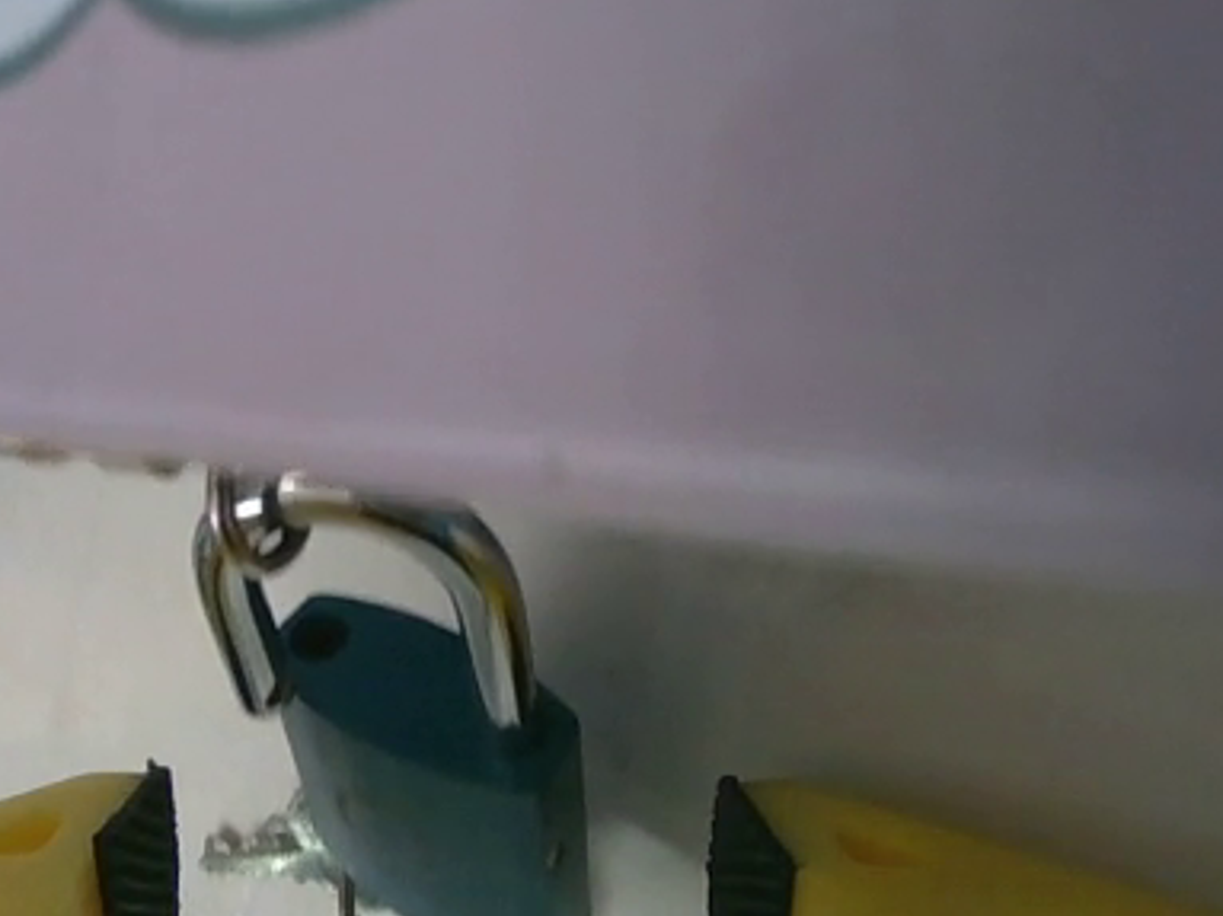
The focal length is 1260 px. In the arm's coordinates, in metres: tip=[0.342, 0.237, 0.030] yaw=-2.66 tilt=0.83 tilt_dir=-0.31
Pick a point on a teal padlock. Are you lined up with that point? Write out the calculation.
Teal padlock: pixel (442, 796)
Where the gripper would land if lowered straight down: (446, 834)
Gap right in the image ≈ 0.001 m
Gap up in the image ≈ 0.003 m
Image right, in the arm's axes = (cos(yaw), sin(yaw)) = (cos(-2.66), sin(-2.66)) = (-0.886, -0.463)
Image up, in the arm's axes = (-sin(yaw), cos(yaw)) = (0.463, -0.886)
Move = gap right * image right + gap up * image up = 0.001 * (-0.886, -0.463) + 0.003 * (0.463, -0.886) = (0.001, -0.003) m
New position = tip + move = (0.342, 0.237) + (0.001, -0.003) = (0.343, 0.234) m
Distance to move = sqrt(0.001^2 + (-0.003)^2) = 0.003 m
Lined up (within 0.02 m)? 0.003 < 0.02, so yes
